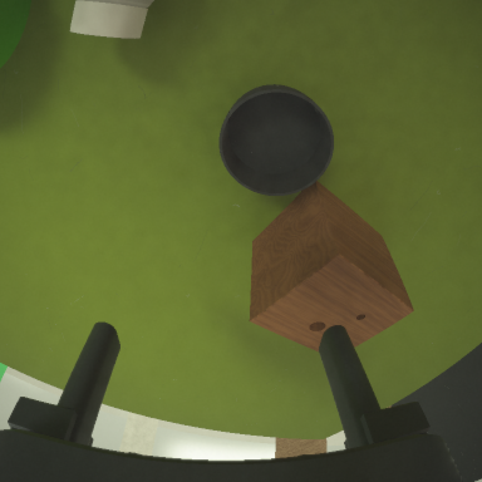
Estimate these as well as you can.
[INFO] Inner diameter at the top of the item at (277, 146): 1.9 in
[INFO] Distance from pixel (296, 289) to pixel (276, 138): 2.9 in
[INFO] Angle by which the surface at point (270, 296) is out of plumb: 1°
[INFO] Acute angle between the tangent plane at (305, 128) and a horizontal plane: 0°
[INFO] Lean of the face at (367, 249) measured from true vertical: 0°
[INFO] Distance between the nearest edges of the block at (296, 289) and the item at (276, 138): 0.4 in
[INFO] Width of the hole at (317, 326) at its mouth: 0.3 in
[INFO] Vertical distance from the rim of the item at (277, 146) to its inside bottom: 0.7 in
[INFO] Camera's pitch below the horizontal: 51°
